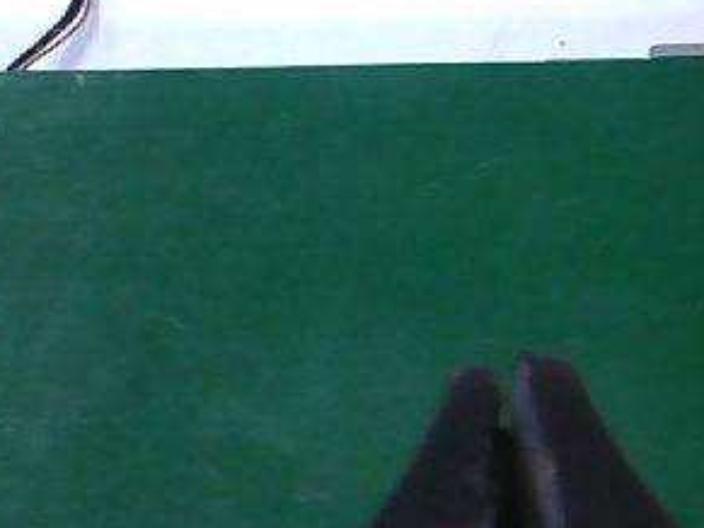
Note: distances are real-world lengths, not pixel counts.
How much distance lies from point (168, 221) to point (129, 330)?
3.3 centimetres

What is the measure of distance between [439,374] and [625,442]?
5.1 centimetres

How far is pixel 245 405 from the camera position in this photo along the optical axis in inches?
12.63

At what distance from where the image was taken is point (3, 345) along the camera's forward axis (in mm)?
340

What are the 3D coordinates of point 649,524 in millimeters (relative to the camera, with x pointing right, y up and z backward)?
(21, -18, -84)

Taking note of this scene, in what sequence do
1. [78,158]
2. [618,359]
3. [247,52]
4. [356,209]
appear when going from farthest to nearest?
[247,52]
[78,158]
[356,209]
[618,359]

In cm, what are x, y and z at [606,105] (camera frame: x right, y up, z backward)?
(7.4, 4.6, -34.2)

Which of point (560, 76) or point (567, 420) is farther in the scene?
point (560, 76)

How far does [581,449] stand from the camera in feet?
0.309

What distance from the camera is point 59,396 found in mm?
331

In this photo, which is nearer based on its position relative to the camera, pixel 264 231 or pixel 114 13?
pixel 264 231

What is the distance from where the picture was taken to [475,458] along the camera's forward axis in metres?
0.094

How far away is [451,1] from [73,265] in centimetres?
18.8

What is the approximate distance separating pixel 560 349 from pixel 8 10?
0.284 metres

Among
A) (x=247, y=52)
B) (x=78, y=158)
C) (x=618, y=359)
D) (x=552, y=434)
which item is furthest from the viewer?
(x=247, y=52)

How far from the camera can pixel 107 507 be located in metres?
0.315

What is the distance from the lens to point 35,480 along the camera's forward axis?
0.321 meters

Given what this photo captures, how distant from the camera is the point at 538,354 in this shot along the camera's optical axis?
0.314m

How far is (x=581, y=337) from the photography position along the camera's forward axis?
1.028ft

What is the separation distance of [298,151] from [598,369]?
10.9 cm

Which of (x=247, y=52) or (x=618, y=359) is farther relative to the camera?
(x=247, y=52)

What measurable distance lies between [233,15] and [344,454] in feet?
0.718

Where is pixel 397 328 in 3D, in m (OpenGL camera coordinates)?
(0.012, -0.017, -0.324)
